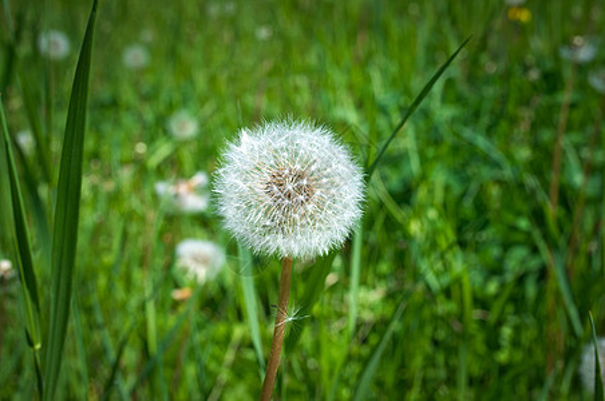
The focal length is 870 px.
A string stretched from pixel [234, 187] to the grass blade near [414, 107] would measure 7 centimeters.
The camera sees the grass blade near [414, 107] at a depth of 28 centimeters.
Straight-line distance, pixel [292, 169] to pixel [269, 178]: 1 centimeter.
The depth at pixel [292, 169] is 30 centimeters.
The camera sees pixel [269, 178] at a depth of 30 centimeters.
Along the camera's viewing axis, pixel [233, 193] is 29 centimeters out.
The range from the camera to pixel [234, 187] is 29 centimeters.
